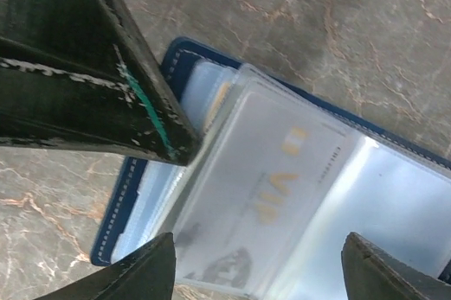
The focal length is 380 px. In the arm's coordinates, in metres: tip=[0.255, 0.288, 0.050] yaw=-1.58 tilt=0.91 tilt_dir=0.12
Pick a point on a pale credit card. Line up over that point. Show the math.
Pale credit card: at (279, 188)
Going straight down, the gripper lands at: (265, 236)
Error right in the image ≈ 0.007 m
Error up in the image ≈ 0.021 m
Image right, in the arm's axes = (cos(yaw), sin(yaw)) = (cos(-1.58), sin(-1.58)) = (-0.009, -1.000)
Image up, in the arm's axes = (-sin(yaw), cos(yaw)) = (1.000, -0.009)
Move = error right × image right + error up × image up = 0.007 × (-0.009, -1.000) + 0.021 × (1.000, -0.009) = (0.021, -0.007) m
New position = tip + move = (0.255, 0.288) + (0.021, -0.007) = (0.276, 0.281) m
Distance to move = √(0.021² + (-0.007)²) = 0.022 m
Lined up before moving (within 0.02 m)? 0.022 ≥ 0.02, so no
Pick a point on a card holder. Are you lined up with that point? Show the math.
Card holder: at (416, 198)
Going straight down, the gripper lands at: (265, 236)
Error right in the image ≈ 0.062 m
Error up in the image ≈ 0.017 m
Image right, in the arm's axes = (cos(yaw), sin(yaw)) = (cos(-1.58), sin(-1.58)) = (-0.009, -1.000)
Image up, in the arm's axes = (-sin(yaw), cos(yaw)) = (1.000, -0.009)
Move = error right × image right + error up × image up = 0.062 × (-0.009, -1.000) + 0.017 × (1.000, -0.009) = (0.016, -0.062) m
New position = tip + move = (0.255, 0.288) + (0.016, -0.062) = (0.271, 0.226) m
Distance to move = √(0.016² + (-0.062)²) = 0.064 m
Lined up (within 0.02 m)? 0.064 ≥ 0.02, so no
